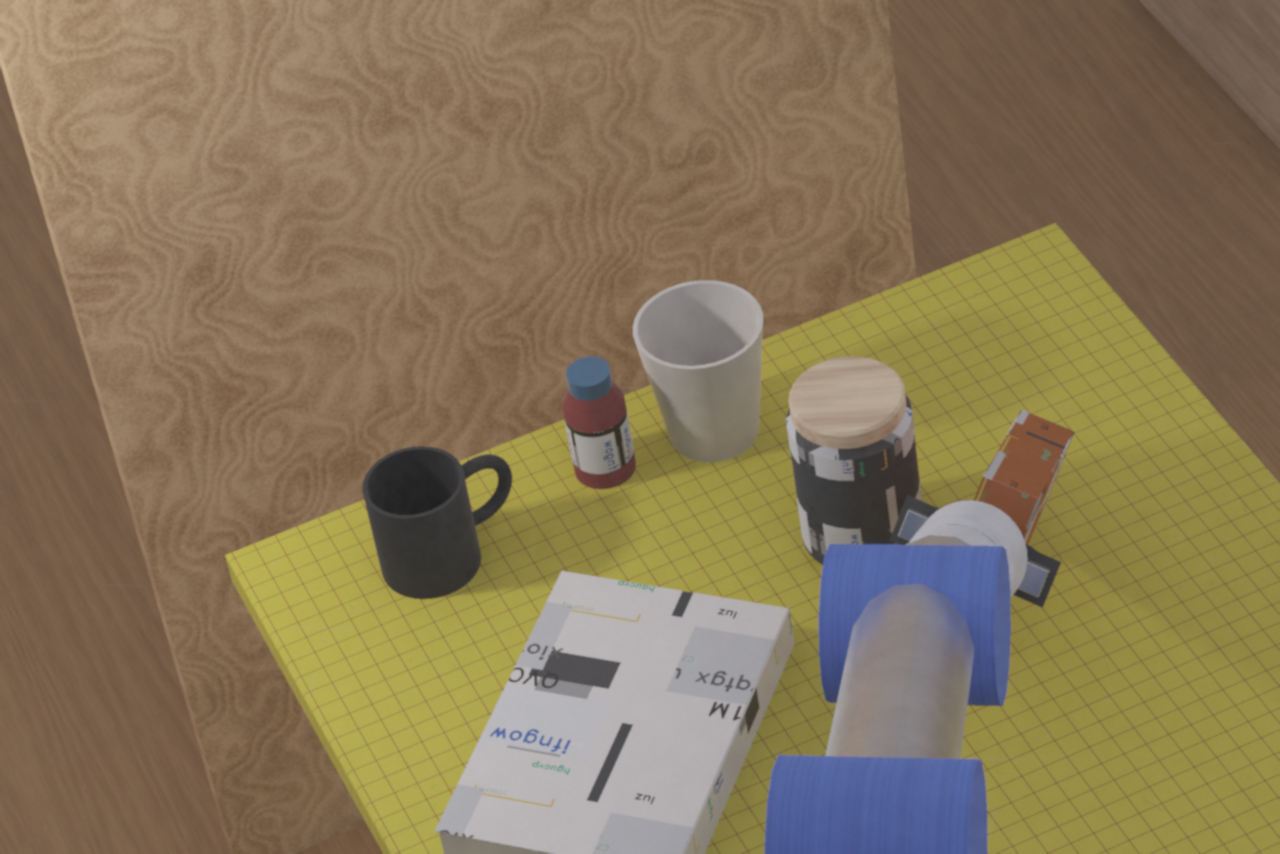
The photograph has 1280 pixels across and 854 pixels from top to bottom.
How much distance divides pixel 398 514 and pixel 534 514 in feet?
0.309

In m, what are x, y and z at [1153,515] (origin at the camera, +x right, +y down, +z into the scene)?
(0.343, 0.059, 2.825)

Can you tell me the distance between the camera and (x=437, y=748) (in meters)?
2.752

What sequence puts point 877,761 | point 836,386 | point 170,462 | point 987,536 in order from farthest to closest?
point 170,462
point 836,386
point 987,536
point 877,761

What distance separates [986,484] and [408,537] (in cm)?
41.3

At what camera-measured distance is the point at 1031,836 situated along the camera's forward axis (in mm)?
2635

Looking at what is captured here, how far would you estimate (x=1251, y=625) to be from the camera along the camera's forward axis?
8.995 feet

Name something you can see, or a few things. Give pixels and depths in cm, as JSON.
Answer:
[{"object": "mug", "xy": [429, 518], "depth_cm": 280.4}, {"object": "bottle", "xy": [597, 425], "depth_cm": 286.8}]

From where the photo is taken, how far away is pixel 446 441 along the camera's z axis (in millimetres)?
3339

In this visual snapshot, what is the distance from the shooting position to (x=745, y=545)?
2.853 m

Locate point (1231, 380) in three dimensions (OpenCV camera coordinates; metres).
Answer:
(0.535, -0.042, 3.825)

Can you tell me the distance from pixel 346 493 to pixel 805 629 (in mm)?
642

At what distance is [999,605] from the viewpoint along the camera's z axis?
8.024ft

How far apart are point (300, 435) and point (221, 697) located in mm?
261

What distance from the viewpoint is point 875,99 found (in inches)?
130.32

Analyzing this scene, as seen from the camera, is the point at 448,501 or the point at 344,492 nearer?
the point at 448,501

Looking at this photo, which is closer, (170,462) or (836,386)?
(836,386)

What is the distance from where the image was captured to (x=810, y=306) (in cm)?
341.7
